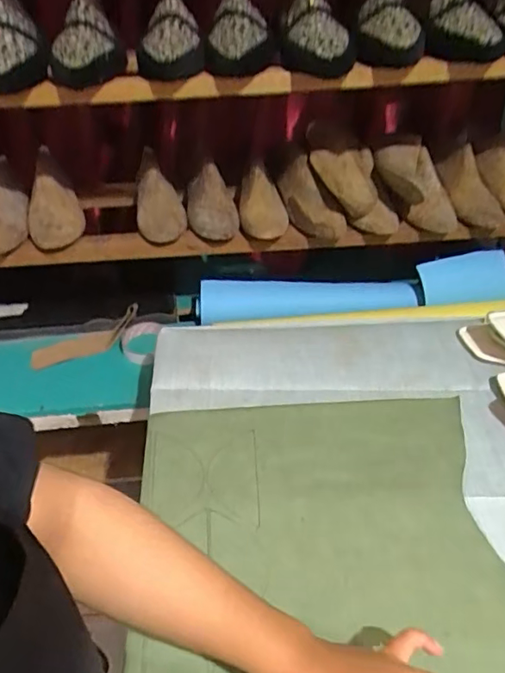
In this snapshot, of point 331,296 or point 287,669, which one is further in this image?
point 331,296

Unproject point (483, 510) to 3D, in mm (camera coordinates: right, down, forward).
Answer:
(238, 180, 552)

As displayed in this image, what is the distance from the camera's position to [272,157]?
97.3cm

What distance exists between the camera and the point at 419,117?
87.5 cm

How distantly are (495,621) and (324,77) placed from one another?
0.599 meters

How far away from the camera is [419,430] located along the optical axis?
62.0 cm

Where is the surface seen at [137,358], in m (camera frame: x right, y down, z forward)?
(-0.197, 0.038, 0.917)

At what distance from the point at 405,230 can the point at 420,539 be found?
1.571 feet

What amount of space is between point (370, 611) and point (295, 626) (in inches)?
5.04

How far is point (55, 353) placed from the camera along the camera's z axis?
3.170 ft

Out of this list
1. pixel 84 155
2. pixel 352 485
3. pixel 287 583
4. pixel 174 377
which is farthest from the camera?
pixel 84 155

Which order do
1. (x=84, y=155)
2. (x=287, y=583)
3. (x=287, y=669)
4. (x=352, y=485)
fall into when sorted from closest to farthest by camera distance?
(x=287, y=669), (x=287, y=583), (x=352, y=485), (x=84, y=155)

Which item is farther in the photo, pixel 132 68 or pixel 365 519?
pixel 132 68

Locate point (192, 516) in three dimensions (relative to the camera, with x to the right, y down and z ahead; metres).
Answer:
(-0.061, 0.183, 0.544)

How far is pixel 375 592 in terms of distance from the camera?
48.5 centimetres

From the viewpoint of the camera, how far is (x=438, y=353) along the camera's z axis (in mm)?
717

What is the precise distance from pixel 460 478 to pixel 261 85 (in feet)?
1.676

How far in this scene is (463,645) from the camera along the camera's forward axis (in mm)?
454

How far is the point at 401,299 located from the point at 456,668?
601 mm

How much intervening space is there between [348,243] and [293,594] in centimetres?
52.1

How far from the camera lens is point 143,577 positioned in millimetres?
350

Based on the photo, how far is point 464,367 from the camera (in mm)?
695

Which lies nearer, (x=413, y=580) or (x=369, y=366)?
(x=413, y=580)
